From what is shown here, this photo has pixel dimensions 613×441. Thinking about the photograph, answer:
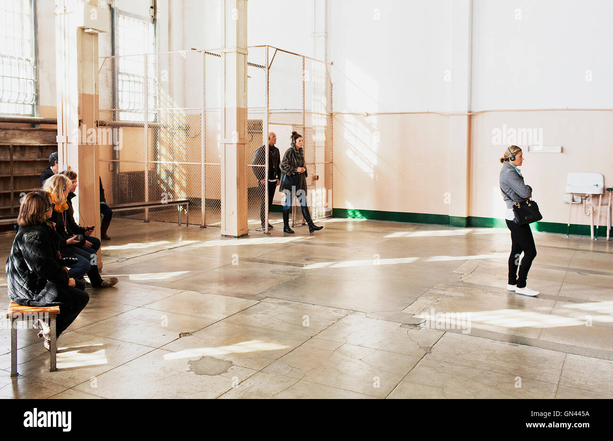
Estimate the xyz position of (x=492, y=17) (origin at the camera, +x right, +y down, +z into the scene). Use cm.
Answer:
(382, -417, 1156)

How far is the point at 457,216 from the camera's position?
12219 mm

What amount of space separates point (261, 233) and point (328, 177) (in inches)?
118

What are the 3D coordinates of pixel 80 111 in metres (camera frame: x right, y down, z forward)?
(-2.92, -1.42, 7.28)

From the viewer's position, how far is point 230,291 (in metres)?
6.88

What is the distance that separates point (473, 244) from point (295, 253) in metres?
3.38

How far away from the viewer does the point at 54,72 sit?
38.9 ft

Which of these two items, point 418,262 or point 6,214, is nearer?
point 418,262

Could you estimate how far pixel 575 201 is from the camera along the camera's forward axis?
11047 millimetres

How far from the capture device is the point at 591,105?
35.5 feet

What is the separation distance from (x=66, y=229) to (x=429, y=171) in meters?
8.25

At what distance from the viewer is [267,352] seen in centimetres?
489

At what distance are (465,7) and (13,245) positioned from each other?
10129mm

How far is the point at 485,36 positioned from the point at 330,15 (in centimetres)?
360

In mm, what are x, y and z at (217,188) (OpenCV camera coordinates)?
(-2371, -851, 14930)

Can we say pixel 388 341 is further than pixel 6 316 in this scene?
Yes

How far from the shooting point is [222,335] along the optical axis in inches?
209

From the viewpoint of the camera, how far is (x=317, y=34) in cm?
1317

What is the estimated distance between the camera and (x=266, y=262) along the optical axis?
8469 mm

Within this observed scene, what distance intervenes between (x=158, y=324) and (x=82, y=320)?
0.81m
